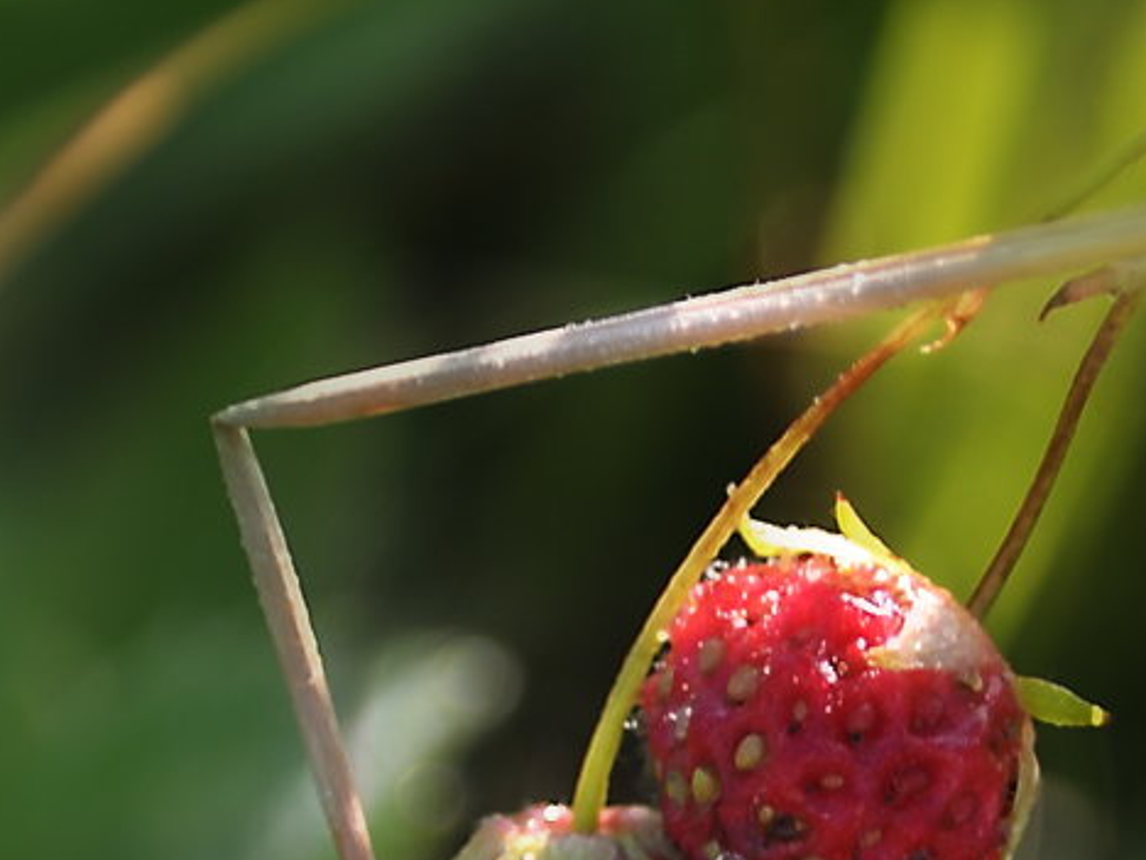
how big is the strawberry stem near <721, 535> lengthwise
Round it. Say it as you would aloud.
two centimetres
